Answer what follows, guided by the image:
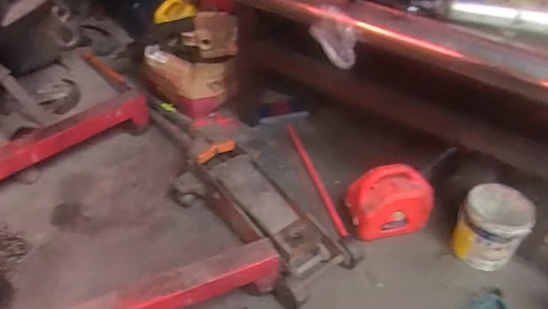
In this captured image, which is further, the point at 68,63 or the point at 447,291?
the point at 68,63

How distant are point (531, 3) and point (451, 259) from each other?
79.3cm

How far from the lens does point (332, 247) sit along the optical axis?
1352 millimetres

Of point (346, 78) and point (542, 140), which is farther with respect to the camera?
point (346, 78)

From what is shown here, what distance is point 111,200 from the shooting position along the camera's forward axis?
5.228 feet

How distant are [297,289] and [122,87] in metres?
1.272

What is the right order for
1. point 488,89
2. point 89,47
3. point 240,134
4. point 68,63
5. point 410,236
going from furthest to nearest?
point 89,47
point 68,63
point 240,134
point 410,236
point 488,89

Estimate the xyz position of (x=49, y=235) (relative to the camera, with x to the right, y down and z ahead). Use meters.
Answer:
(-0.726, 0.261, 1.458)

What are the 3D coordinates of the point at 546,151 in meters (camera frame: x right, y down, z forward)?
(0.779, -0.010, 1.304)

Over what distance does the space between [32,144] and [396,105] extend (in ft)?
4.130

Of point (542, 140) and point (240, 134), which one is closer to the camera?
point (542, 140)

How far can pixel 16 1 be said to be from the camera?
138.4 cm

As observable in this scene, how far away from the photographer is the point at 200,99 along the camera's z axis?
1884 millimetres

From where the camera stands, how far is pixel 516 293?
1.332 m

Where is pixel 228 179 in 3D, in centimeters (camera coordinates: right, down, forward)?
(-15.0, 8.3, 149.0)

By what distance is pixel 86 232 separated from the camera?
1.463 metres

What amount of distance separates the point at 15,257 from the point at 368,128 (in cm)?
124.0

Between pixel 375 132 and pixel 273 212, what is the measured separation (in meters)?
0.523

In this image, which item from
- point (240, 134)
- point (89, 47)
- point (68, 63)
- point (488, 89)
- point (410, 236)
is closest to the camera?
point (488, 89)

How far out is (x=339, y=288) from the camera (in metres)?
1.311

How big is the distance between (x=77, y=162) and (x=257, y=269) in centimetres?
93.5

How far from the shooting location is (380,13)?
1338 millimetres

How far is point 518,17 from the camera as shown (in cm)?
120.9
